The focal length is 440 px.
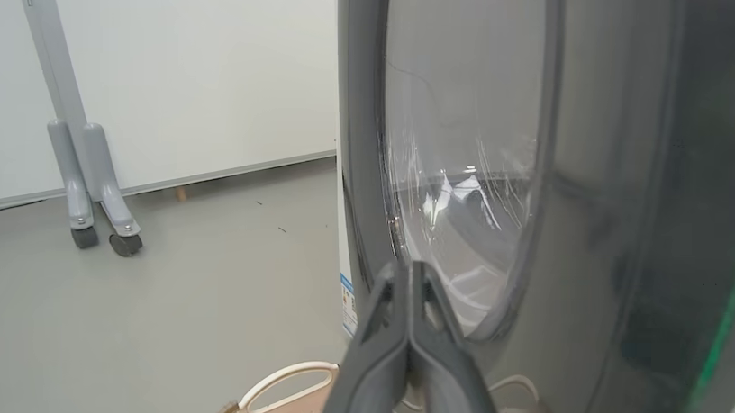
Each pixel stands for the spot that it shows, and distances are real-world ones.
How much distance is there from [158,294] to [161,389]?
0.266 m

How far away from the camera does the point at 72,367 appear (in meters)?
0.682

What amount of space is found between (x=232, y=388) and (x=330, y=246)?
16.75 inches

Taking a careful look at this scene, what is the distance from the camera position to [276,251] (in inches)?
39.46

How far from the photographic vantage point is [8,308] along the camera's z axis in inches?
32.27

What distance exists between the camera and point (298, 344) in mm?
729

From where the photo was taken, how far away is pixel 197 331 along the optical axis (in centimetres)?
76.5

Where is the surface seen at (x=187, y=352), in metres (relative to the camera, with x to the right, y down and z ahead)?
(-0.299, 0.241, 0.718)

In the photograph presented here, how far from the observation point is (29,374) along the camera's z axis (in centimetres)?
66.5

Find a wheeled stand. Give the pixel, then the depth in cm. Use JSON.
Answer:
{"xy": [103, 172], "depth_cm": 103.2}

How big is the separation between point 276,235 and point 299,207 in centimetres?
15.7

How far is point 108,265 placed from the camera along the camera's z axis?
96.1cm

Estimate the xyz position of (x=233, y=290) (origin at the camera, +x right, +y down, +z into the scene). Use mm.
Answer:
(-266, 166, 872)

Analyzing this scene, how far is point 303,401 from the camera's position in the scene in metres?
0.487
